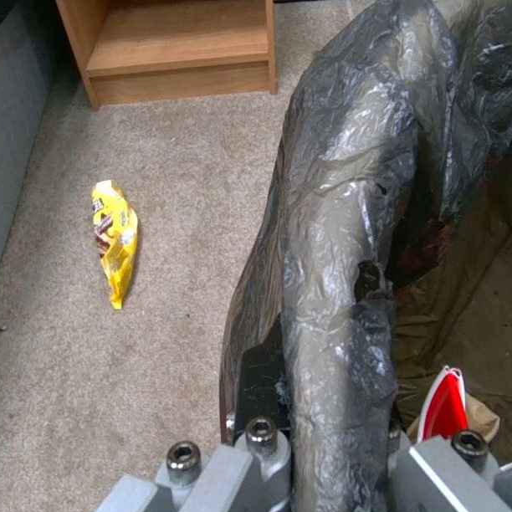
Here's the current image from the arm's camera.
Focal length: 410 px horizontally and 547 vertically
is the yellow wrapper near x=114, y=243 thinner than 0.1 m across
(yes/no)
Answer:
Yes
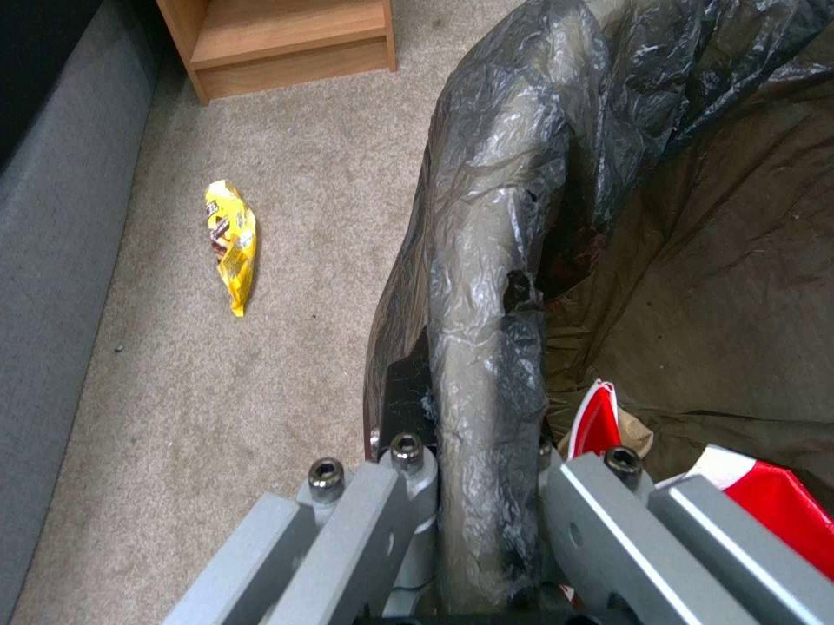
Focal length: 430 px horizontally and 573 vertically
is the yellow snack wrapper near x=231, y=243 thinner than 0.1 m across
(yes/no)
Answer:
Yes
